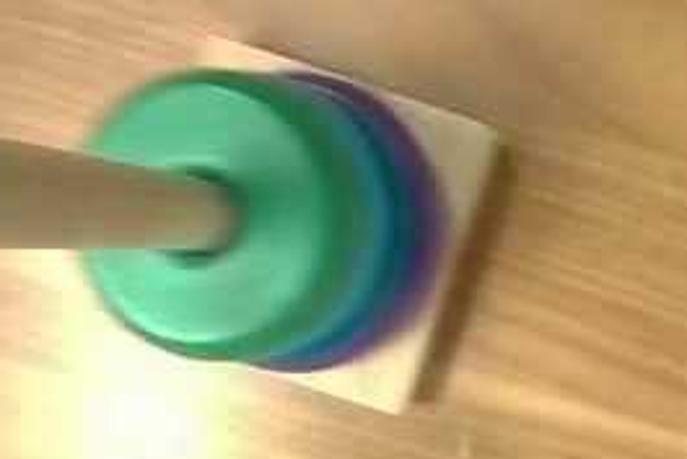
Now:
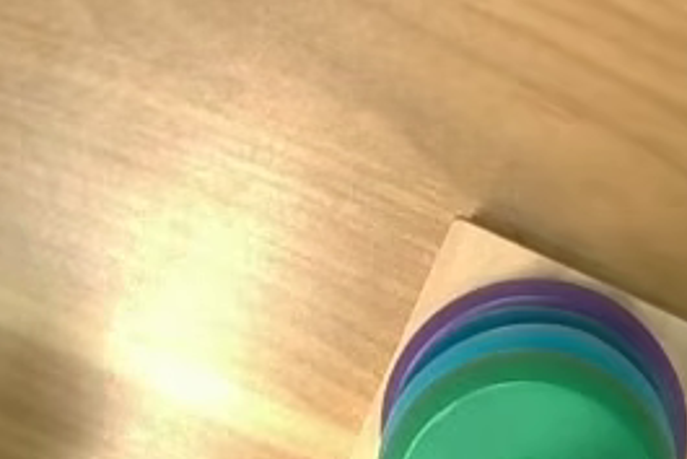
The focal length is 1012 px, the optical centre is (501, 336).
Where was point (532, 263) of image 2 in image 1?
[285, 69]
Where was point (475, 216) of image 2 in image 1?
[243, 46]
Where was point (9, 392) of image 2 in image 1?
out of view
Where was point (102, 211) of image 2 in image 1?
out of view
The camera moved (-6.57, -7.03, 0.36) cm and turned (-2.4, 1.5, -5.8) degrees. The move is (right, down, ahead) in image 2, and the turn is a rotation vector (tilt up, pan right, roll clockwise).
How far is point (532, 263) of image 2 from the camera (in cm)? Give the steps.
In image 1: (285, 69)
Lens distortion: small
Without the rotation = (285, 69) rotated by (2.4, -1.5, 5.8) degrees = (285, -1)
Shift in y = -1 - 263 = -264 px
Pixels from centre = -1 - 336 = -337 px
Depth = (focal length × move down - pixels from centre × move ahead) / shift = (1012 × (-7.03) - (-337) × 0.36) / (-264) = (-7114.36 - (-121.32)) / (-264) = -6993.04 / (-264) = 26.5 cm
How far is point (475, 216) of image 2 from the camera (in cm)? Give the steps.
In image 1: (243, 46)
Lens distortion: small
Without the rotation = (243, 46) rotated by (2.4, -1.5, 5.8) degrees = (244, -29)
Shift in y = -29 - 216 = -245 px
Pixels from centre = -29 - 336 = -365 px
Depth = (focal length × move down - pixels from centre × move ahead) / shift = (1012 × (-7.03) - (-365) × 0.36) / (-245) = (-7114.36 - (-131.4)) / (-245) = -6982.96 / (-245) = 28.5 cm
